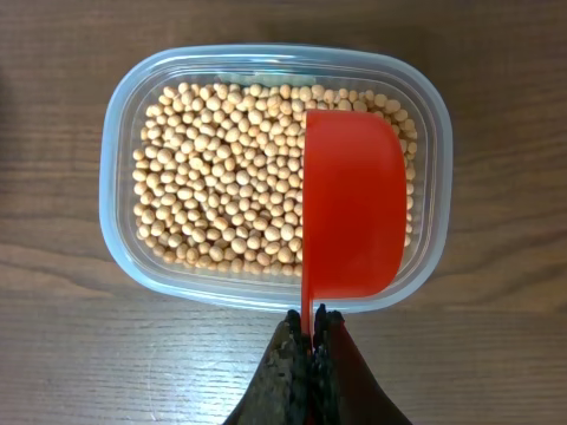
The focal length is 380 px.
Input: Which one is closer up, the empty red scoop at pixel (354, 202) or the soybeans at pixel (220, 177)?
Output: the empty red scoop
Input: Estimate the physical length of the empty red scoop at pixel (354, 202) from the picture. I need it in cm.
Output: about 5.3 centimeters
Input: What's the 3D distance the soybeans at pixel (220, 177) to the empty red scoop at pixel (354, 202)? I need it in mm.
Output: about 112 millimeters
